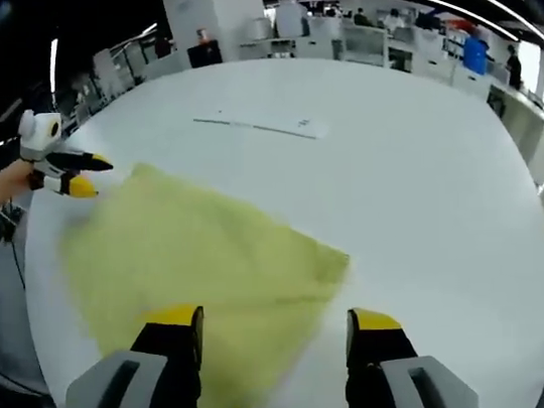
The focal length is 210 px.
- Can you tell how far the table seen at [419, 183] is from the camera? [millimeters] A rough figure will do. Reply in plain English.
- Looks like 211 mm.
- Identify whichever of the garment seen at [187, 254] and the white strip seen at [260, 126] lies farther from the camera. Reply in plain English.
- The white strip is further away.
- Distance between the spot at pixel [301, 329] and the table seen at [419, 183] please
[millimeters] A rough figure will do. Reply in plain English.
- 208 mm
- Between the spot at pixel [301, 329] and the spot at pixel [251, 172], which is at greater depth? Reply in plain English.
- That's the spot at pixel [251, 172].
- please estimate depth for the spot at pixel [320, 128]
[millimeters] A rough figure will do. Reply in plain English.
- It's 315 mm away.
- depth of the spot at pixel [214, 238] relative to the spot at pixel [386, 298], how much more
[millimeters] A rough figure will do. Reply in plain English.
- It's 62 mm farther away.
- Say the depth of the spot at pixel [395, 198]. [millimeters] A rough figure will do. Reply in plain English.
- Estimated at 202 mm.
